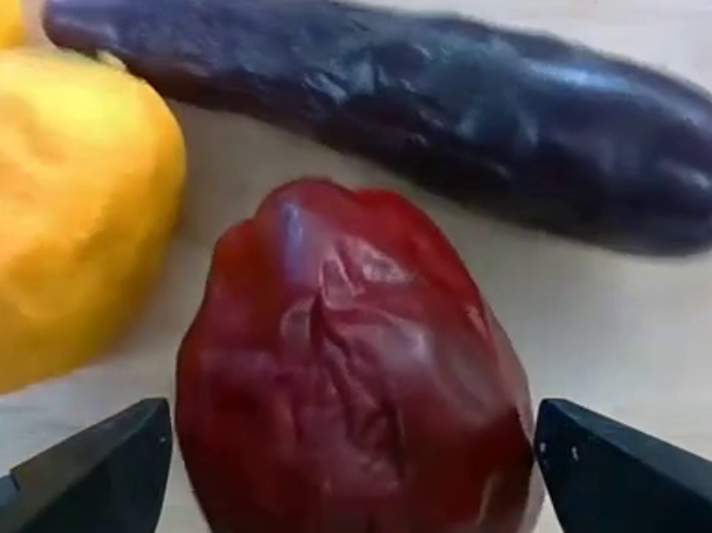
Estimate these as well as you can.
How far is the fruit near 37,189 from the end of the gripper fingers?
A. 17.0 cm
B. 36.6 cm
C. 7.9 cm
C.
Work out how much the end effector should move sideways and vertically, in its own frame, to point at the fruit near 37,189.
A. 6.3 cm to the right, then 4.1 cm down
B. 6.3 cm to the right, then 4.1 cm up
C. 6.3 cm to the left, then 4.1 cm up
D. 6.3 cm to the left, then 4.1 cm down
C.
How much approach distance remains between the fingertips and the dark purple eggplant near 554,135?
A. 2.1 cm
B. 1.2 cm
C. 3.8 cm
C.
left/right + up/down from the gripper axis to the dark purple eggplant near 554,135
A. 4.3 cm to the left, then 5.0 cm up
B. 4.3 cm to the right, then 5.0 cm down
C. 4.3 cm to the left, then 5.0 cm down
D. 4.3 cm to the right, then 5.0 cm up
D.
